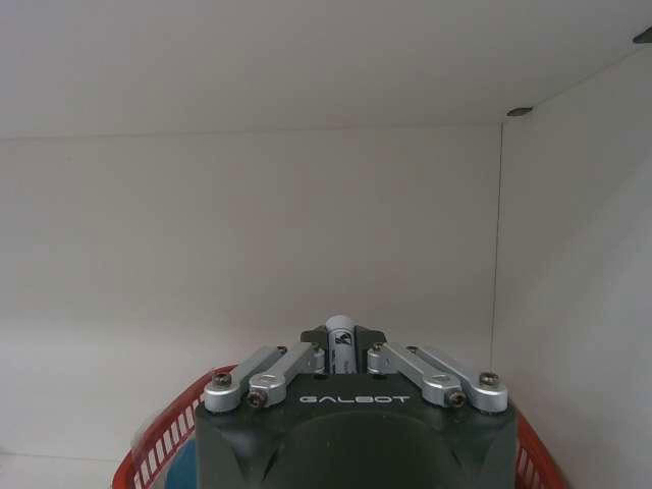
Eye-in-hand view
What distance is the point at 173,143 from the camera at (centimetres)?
35.1 centimetres or so.
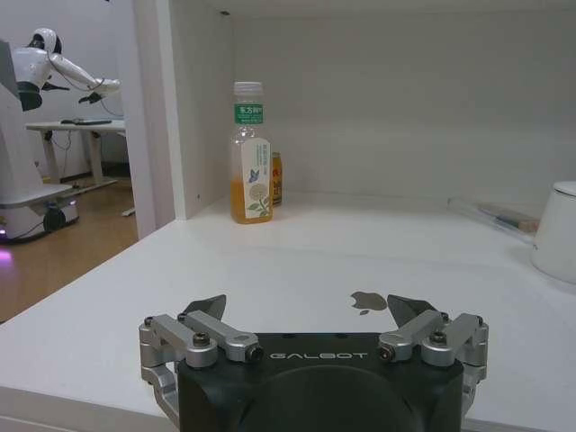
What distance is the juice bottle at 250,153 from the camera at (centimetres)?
50.5 centimetres or so.
